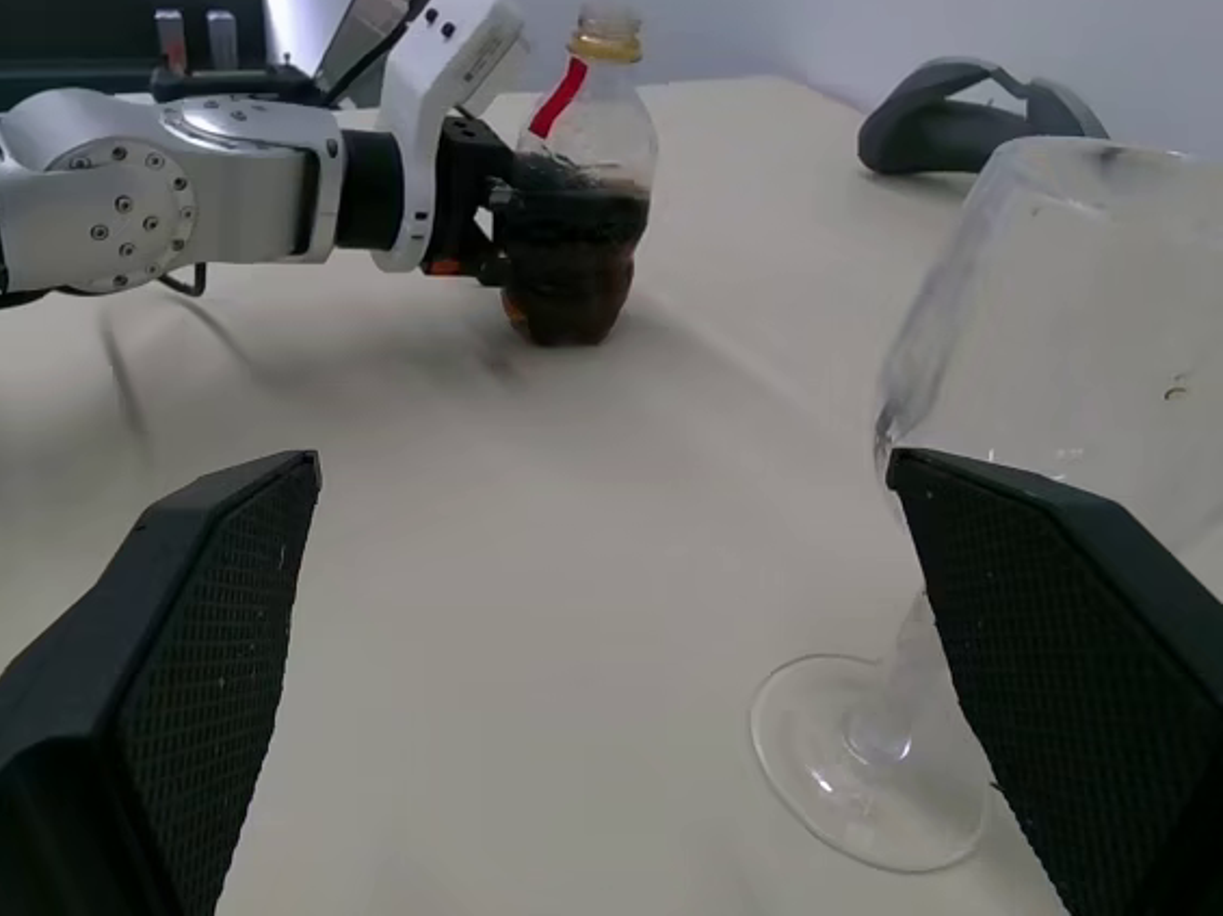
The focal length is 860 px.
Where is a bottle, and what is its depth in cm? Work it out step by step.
Position in the image: (585, 148)
Endpoints: (554, 346), (612, 9)
Apparent span = sqrt((612 - 554)^2 + (346 - 9)^2) = 342 px
True span ≈ 15.1 cm
Depth = focal length * true span / apparent span = 860 * 15.1 / 342 = 38.0 cm
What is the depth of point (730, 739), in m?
0.245
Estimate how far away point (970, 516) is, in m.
0.088
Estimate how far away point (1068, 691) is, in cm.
7.2
